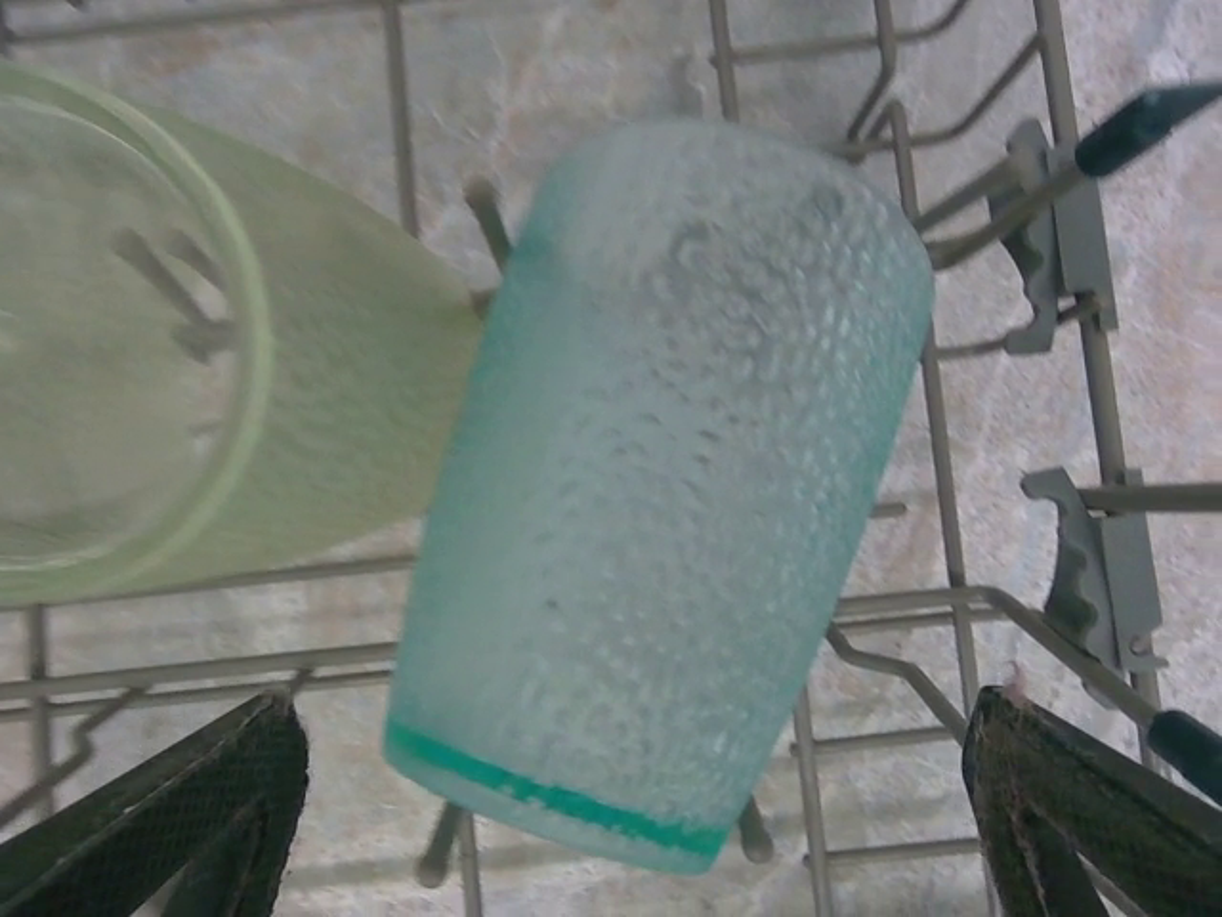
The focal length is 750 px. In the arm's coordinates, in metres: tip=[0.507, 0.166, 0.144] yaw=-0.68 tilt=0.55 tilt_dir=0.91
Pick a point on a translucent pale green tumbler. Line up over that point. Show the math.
Translucent pale green tumbler: at (676, 428)
Going straight down, the gripper lands at: (634, 732)
Offset right in the picture ≈ 0.005 m
Offset up in the picture ≈ 0.038 m
Picture right, in the arm's axes = (cos(yaw), sin(yaw)) = (cos(-0.68), sin(-0.68)) = (0.778, -0.629)
Picture up, in the arm's axes = (-sin(yaw), cos(yaw)) = (0.629, 0.778)
Move = offset right × picture right + offset up × picture up = 0.005 × (0.778, -0.629) + 0.038 × (0.629, 0.778) = (0.028, 0.026) m
Target = tip + move = (0.507, 0.166) + (0.028, 0.026) = (0.535, 0.192) m
Length of the move = √(0.028² + 0.026²) = 0.038 m
Lined up before the move (within 0.02 m)? 0.038 ≥ 0.02, so no
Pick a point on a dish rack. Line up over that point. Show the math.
Dish rack: at (1104, 558)
Going straight down, the gripper lands at: (634, 732)
Offset right in the picture ≈ 0.093 m
Offset up in the picture ≈ 0.019 m
Picture right, in the arm's axes = (cos(yaw), sin(yaw)) = (cos(-0.68), sin(-0.68)) = (0.778, -0.629)
Picture up, in the arm's axes = (-sin(yaw), cos(yaw)) = (0.629, 0.778)
Move = offset right × picture right + offset up × picture up = 0.093 × (0.778, -0.629) + 0.019 × (0.629, 0.778) = (0.084, -0.044) m
Target = tip + move = (0.507, 0.166) + (0.084, -0.044) = (0.591, 0.122) m
Length of the move = √(0.084² + (-0.044)²) = 0.095 m
Lined up before the move (within 0.02 m)? 0.095 ≥ 0.02, so no
